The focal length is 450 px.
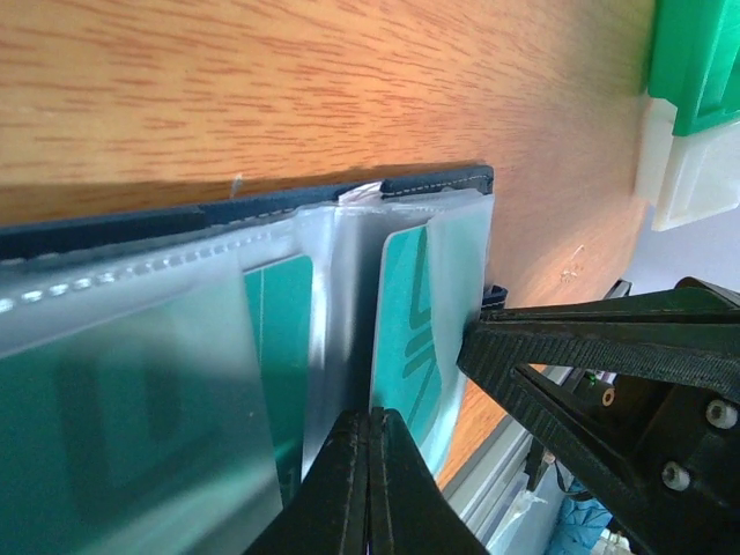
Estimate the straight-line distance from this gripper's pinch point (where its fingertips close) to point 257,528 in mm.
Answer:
29

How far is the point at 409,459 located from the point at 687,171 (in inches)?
14.67

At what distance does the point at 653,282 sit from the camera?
2.063 ft

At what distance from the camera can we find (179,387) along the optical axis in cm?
5.6

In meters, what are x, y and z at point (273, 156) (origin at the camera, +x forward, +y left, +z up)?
(0.072, 0.015, 0.019)

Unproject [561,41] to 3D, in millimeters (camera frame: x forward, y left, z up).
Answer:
(160, -69, 83)

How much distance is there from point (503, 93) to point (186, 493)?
0.128 meters

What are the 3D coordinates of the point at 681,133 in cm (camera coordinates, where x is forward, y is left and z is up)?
(30.3, -21.3, 9.5)

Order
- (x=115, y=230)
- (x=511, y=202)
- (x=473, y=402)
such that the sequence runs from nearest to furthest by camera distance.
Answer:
(x=115, y=230) < (x=511, y=202) < (x=473, y=402)

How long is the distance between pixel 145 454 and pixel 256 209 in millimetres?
36

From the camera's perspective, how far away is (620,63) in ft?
0.777

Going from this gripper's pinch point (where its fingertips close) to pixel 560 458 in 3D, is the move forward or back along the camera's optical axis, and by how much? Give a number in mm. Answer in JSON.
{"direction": "forward", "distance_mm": 32}

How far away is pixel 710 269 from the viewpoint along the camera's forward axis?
582 mm

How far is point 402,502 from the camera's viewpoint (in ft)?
0.194

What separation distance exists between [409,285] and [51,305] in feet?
0.209

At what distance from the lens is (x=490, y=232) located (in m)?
0.158

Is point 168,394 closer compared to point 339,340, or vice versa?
point 168,394

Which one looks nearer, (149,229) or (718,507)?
(149,229)

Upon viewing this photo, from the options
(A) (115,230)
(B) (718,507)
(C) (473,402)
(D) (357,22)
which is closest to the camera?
(A) (115,230)

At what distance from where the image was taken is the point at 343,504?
0.195ft

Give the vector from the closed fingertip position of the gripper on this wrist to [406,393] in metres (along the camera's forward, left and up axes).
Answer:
(0.010, -0.009, 0.006)

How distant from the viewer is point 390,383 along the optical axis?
97 mm

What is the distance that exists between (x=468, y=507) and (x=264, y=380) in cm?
22.5

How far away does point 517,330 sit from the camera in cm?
12.5

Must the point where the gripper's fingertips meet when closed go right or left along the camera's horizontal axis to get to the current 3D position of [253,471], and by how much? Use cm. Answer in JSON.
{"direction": "left", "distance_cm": 1.8}
